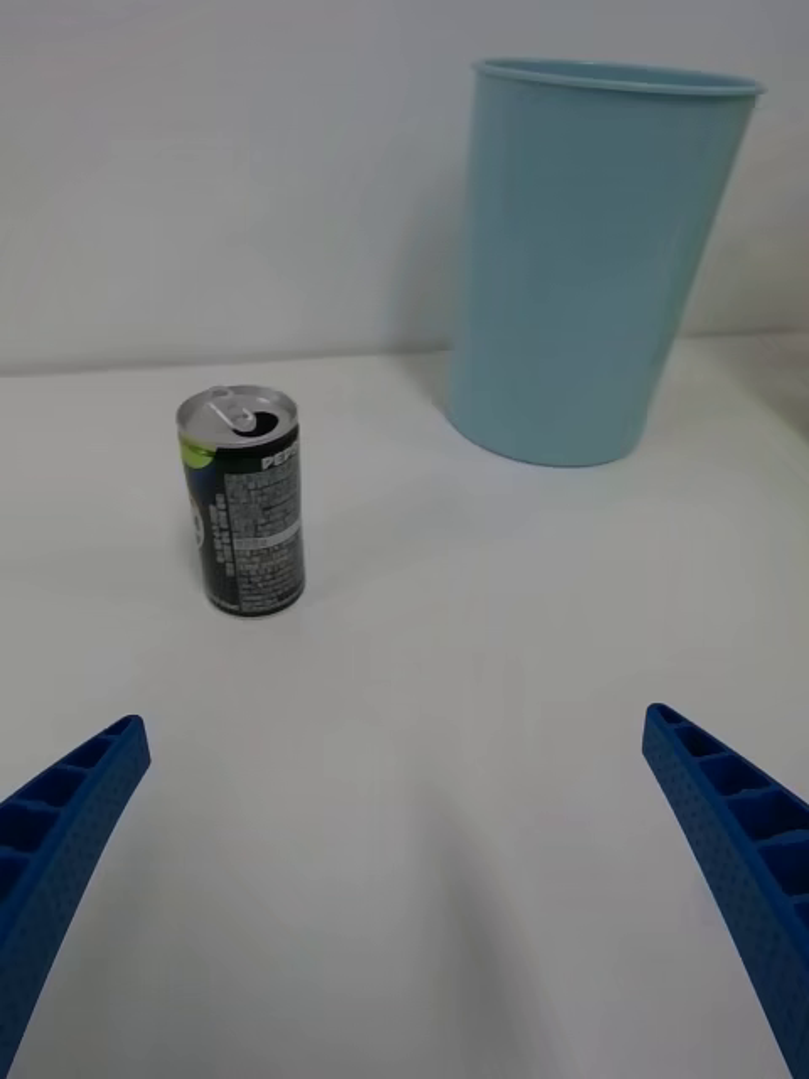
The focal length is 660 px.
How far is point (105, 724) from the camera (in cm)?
27.9
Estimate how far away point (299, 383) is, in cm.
54.3
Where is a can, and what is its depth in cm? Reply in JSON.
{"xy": [595, 253], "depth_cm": 37.4}
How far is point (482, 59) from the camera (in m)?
0.471
